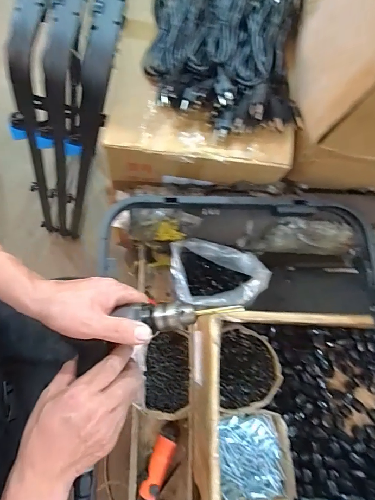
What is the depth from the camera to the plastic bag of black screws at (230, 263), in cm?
68.4
